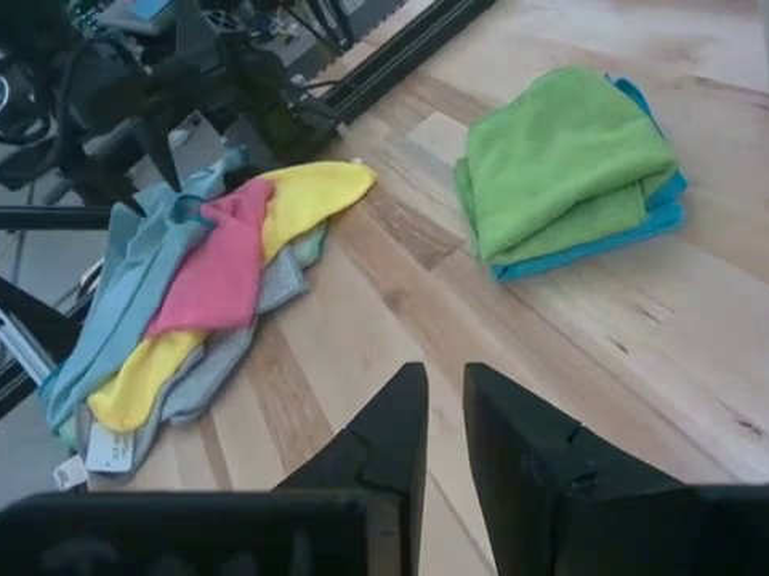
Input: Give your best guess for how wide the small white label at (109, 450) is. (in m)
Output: The span of the small white label at (109, 450) from edge to edge is 0.036 m.
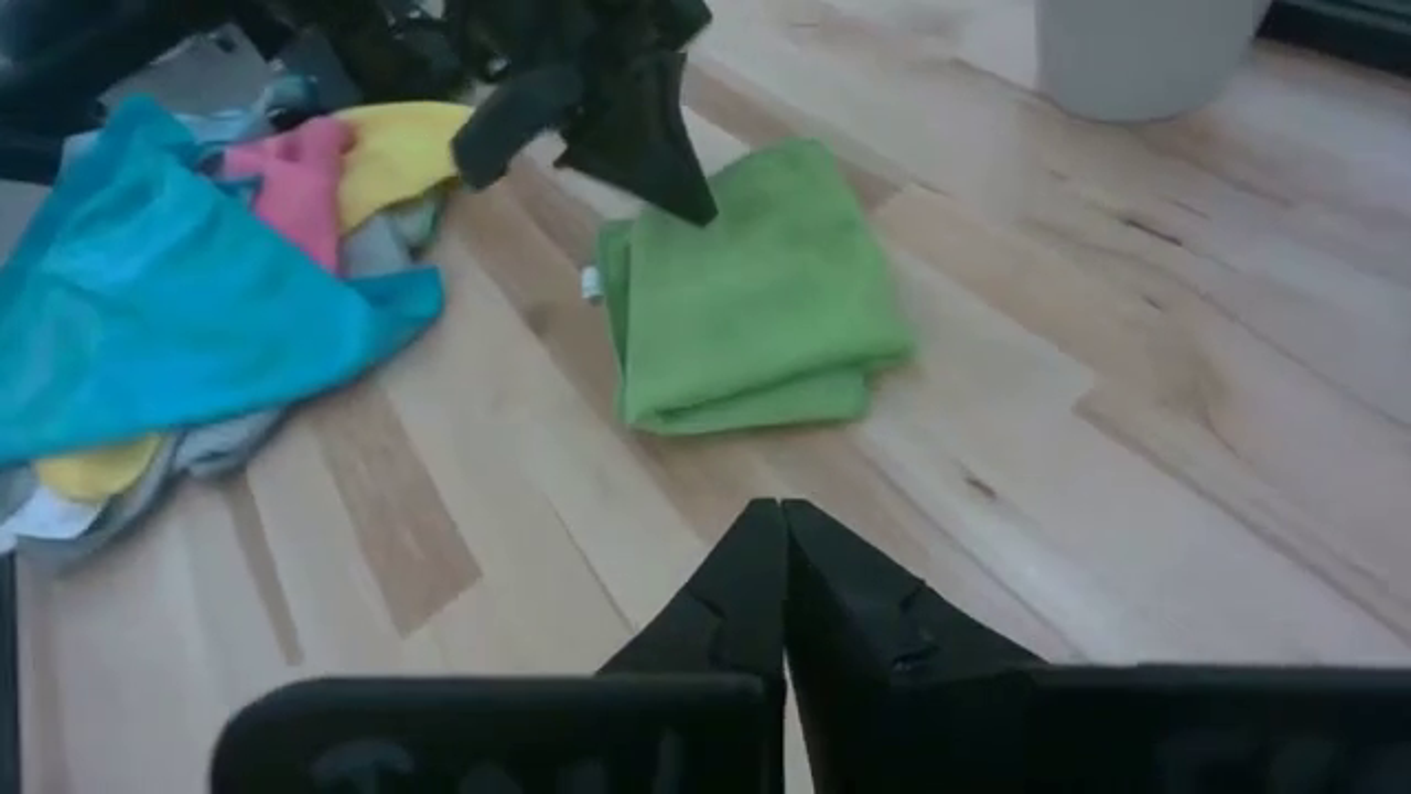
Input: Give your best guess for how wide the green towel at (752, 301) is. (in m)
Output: The span of the green towel at (752, 301) from edge to edge is 0.146 m.
